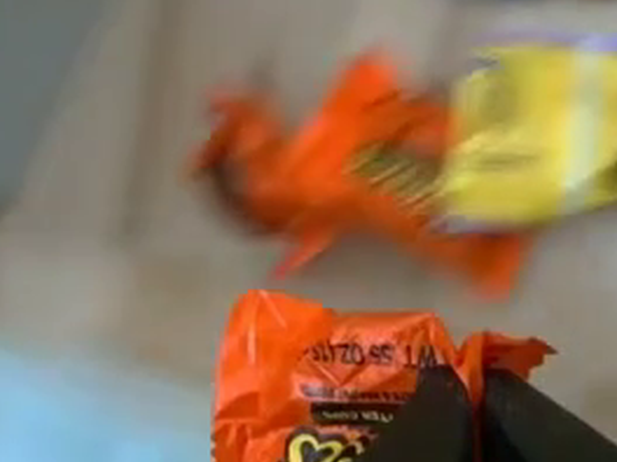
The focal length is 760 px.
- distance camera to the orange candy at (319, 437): 10.2 centimeters
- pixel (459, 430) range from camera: 8.1 centimeters
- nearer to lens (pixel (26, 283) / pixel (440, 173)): pixel (440, 173)
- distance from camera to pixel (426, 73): 26.6 centimeters
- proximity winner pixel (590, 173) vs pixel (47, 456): pixel (590, 173)
